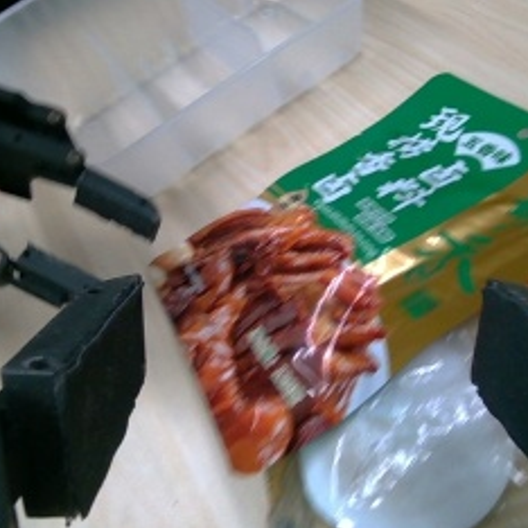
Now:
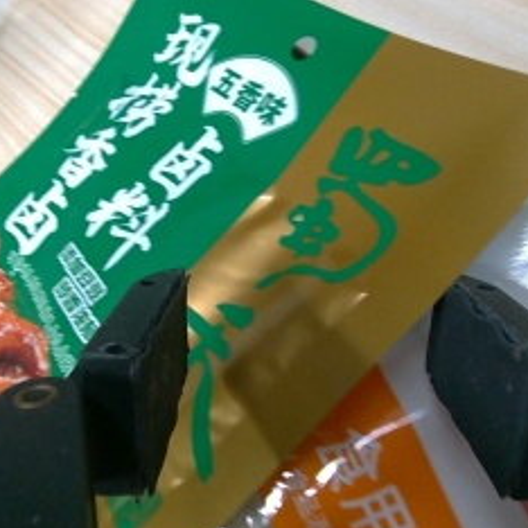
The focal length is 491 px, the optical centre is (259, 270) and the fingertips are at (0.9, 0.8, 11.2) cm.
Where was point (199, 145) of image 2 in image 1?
[453, 167]
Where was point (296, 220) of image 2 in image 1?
[519, 203]
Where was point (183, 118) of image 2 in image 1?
[441, 154]
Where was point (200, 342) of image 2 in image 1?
[456, 249]
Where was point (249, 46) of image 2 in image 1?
[488, 127]
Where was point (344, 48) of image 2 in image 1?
out of view
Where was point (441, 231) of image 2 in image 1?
out of view
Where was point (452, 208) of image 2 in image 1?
out of view
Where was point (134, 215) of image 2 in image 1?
[410, 191]
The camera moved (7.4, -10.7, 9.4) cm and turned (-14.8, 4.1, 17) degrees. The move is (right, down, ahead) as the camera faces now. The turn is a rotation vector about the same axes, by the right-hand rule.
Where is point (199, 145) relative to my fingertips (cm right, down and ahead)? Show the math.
Same point in image 1: (453, 167)
Lens distortion: small
With the camera's turn undone = (453, 167) rotated by (14.8, -4.1, -17) degrees = (371, -24)
Shift in x = 371 - 199 = 172 px
Pixels from centre = 371 - 259 = 112 px
Depth = (focal length × move right - pixels from centre × move ahead) / shift = (491 × 7.4 - 112 × 9.4) / 172 = (3633.4 - 1052.8) / 172 = 2580.6 / 172 = 15.0 cm
Right of the camera = (x - centre x) × depth / focal length = (199 - 259) × 15.0 / 491 = -1.8 cm
Down from the camera = (y - centre y) × depth / focal length = (145 - 270) × 15.0 / 491 = -3.8 cm
Offset = (right, down, depth) - fingertips = (-1.8, -3.8, 15.0) - (0.9, 0.8, 11.2) = (-2.7, -4.6, 3.8) cm
If I closed now, would that point be between the fingertips? no
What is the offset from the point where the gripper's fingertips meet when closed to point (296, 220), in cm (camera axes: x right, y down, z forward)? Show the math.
Same point in image 1: (519, 203)
Lens distortion: small
With the camera's turn undone = (519, 203) rotated by (14.8, -4.1, -17) degrees = (446, -2)
Shift in y = -2 - 220 = -222 px
Pixels from centre = -2 - 270 = -272 px
Depth = (focal length × move down - pixels from centre × move ahead) / shift = (491 × (-10.7) - (-272) × 9.4) / (-222) = (-5253.7 - (-2556.8)) / (-222) = -2696.9 / (-222) = 12.1 cm
Right of the camera = (x - centre x) × depth / focal length = (296 - 259) × 12.1 / 491 = 0.9 cm
Down from the camera = (y - centre y) × depth / focal length = (220 - 270) × 12.1 / 491 = -1.2 cm
Offset = (right, down, depth) - fingertips = (0.9, -1.2, 12.1) - (0.9, 0.8, 11.2) = (0.0, -2.0, 0.9) cm
If I closed now, would that point be between the fingertips? maybe
